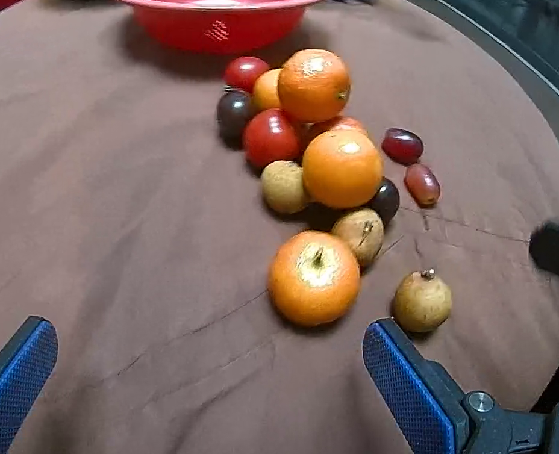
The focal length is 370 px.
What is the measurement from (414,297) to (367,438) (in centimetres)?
6.1

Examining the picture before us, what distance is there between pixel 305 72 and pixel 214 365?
137 mm

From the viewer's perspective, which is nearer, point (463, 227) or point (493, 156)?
point (463, 227)

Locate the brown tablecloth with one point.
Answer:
(41, 191)

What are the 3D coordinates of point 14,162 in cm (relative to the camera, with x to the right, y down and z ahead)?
(-16.0, -4.0, 18.2)

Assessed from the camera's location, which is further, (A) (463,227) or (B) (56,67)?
(B) (56,67)

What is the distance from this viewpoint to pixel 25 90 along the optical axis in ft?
0.738

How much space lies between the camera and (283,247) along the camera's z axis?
14.9cm

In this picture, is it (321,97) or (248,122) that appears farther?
(248,122)

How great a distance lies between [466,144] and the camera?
10.04 inches

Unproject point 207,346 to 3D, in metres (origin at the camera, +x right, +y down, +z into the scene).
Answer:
(-0.028, 0.048, 0.143)

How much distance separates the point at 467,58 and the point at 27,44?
0.483 metres

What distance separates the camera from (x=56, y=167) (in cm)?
18.4

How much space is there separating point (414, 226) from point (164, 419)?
0.156 m

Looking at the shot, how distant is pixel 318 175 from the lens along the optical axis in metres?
0.156

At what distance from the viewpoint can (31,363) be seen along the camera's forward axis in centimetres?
7.8

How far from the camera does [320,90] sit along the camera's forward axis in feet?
0.555

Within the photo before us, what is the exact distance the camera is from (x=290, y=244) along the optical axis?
5.86 inches
